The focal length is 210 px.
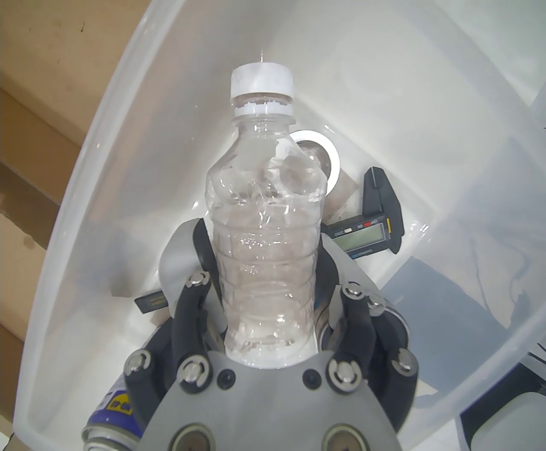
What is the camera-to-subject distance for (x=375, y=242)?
15.2 centimetres

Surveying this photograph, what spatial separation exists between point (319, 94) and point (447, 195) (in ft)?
0.424

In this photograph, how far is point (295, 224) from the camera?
0.095 m

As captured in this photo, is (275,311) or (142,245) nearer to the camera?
(275,311)

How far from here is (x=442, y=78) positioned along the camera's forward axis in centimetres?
13.8

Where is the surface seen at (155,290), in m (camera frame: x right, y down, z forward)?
(-0.102, 0.051, 0.180)

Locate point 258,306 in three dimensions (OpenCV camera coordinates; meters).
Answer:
(-0.005, 0.035, 0.099)

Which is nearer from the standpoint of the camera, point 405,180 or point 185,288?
point 185,288

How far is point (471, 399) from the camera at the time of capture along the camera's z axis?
86 mm

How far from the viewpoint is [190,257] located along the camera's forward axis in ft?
0.341

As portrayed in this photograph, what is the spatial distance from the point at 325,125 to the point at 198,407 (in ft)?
0.554

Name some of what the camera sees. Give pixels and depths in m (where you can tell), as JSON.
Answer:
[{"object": "blue-labelled can", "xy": [112, 406]}, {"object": "clear plastic bottle", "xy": [264, 214]}, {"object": "clear plastic bin", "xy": [76, 180]}, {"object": "black digital caliper", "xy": [369, 222], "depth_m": 0.148}, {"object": "metal ring", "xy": [332, 156]}]

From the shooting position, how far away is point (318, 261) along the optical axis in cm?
11.4

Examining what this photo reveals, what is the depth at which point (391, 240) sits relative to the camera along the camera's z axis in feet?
0.502

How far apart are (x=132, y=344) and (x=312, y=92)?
0.279m

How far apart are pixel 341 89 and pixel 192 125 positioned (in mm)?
109

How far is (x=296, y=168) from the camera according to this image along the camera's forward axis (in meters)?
0.095

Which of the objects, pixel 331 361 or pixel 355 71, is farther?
pixel 355 71
